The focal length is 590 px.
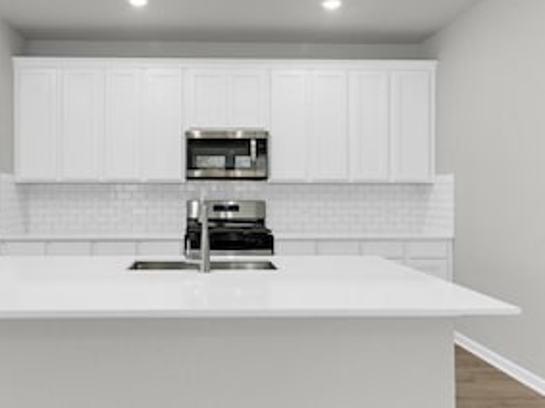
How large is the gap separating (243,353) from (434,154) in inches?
152

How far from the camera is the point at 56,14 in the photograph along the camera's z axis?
4.68 meters

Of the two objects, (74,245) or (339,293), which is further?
(74,245)

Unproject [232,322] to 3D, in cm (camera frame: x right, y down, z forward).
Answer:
(-16, 45, 225)

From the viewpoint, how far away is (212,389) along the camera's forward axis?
2249 mm

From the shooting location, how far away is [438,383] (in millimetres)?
2347

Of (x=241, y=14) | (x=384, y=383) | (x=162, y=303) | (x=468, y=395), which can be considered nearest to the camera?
(x=162, y=303)

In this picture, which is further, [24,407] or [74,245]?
[74,245]

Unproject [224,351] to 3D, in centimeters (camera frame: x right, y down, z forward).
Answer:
(-19, 57, 226)

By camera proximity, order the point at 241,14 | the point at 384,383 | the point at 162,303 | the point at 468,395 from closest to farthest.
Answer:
the point at 162,303
the point at 384,383
the point at 468,395
the point at 241,14

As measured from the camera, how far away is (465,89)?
504 cm

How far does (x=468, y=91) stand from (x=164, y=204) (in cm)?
284

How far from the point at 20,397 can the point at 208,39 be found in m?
4.14

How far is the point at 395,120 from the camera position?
558cm

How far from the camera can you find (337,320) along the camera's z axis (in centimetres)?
230

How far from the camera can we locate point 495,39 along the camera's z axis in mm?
4508

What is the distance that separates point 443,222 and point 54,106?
12.0 feet

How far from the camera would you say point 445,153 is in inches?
214

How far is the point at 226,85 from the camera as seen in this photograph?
536 centimetres

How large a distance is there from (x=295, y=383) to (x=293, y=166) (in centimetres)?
335

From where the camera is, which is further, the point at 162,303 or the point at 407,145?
the point at 407,145

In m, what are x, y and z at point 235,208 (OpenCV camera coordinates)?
(-0.34, 0.04, 5.23)

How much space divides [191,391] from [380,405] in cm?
72
